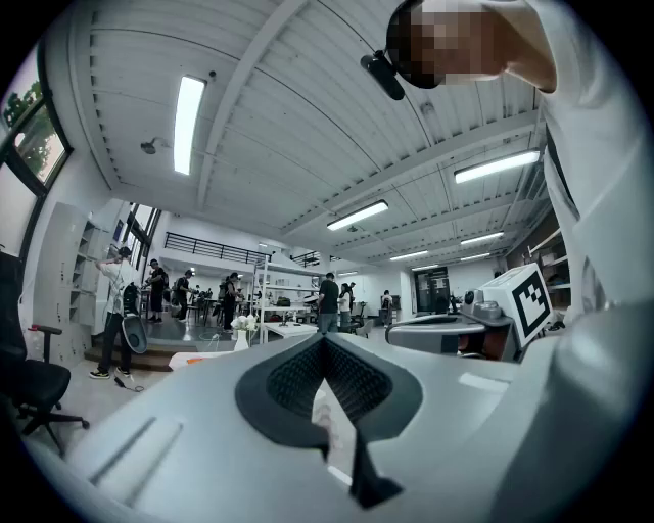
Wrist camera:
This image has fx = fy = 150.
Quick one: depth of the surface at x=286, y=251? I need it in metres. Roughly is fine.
Approximately 4.76 metres.
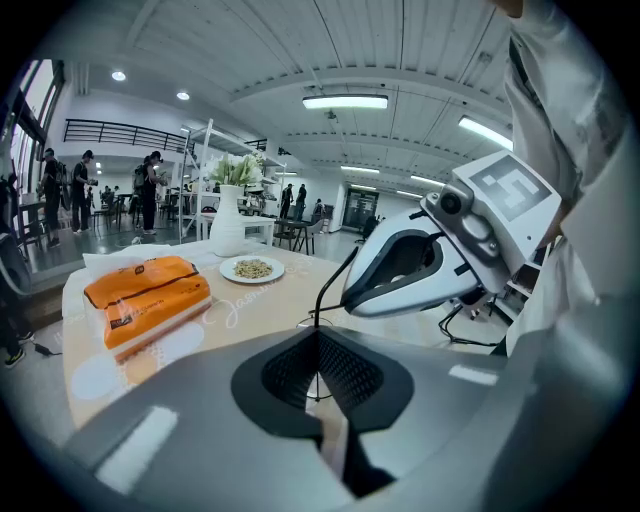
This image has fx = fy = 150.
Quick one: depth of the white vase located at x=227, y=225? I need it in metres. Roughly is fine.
Approximately 0.38 metres.
